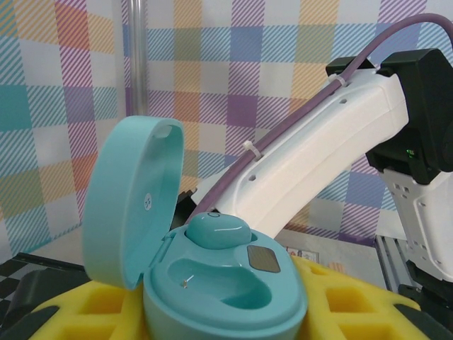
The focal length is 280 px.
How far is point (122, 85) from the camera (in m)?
0.829
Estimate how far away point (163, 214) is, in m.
0.092
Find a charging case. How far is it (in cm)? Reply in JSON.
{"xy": [241, 292], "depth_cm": 6.7}
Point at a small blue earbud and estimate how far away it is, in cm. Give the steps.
Location: (213, 230)
Edges: (186, 230), (250, 230)
Size in pixels = 250 − 186 = 64 px
Physical size ≈ 1.9 cm
Depth = focal length × physical size / size in pixels = 280 × 1.9 / 64 = 8.3 cm
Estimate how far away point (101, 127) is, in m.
0.779
